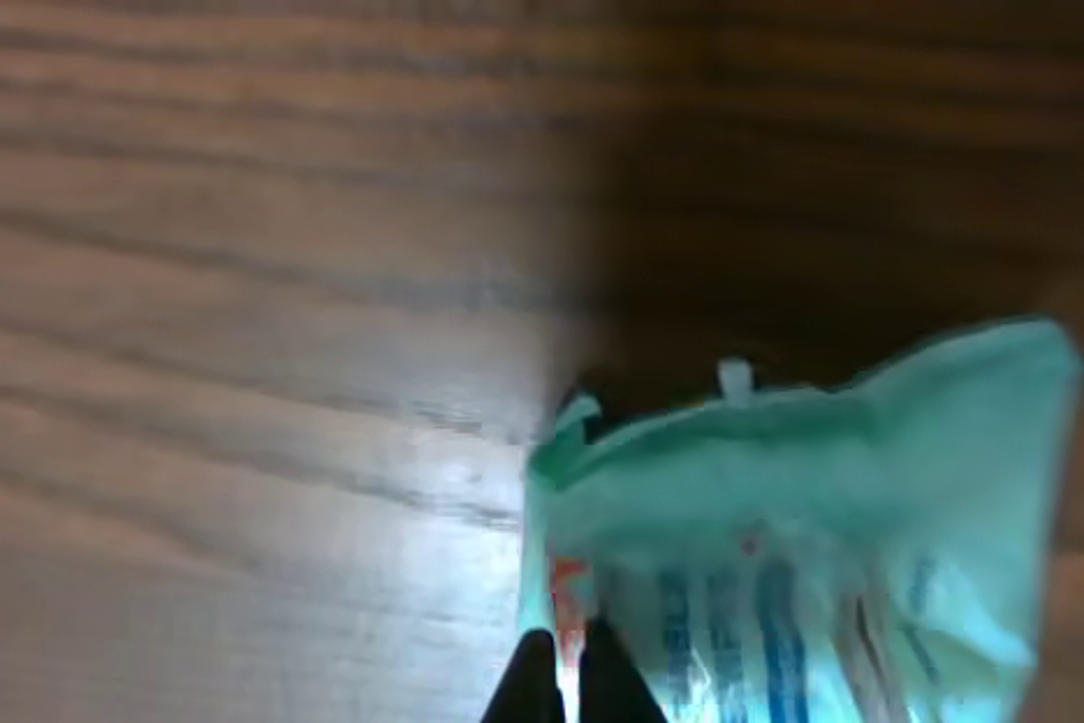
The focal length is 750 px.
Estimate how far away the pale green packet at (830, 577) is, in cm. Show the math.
Actual size ≈ 7.7 cm
Opposite edges: (524, 577), (1043, 577)
Apparent size = 1043 - 524 = 519 px
Distance from the camera = focal length × actual size / apparent size = 750 × 7.7 / 519 = 11.1 cm
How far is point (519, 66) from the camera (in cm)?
9.9
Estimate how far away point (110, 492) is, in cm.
13.0
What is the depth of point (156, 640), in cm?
13.9
